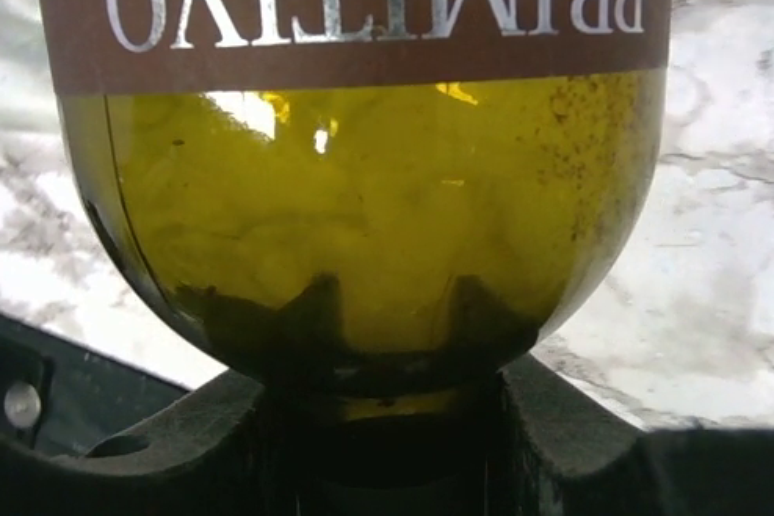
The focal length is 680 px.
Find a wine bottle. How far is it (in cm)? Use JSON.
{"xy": [356, 29], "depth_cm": 6.8}
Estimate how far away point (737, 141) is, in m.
0.308
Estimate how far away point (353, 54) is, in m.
0.069
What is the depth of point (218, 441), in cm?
7.4
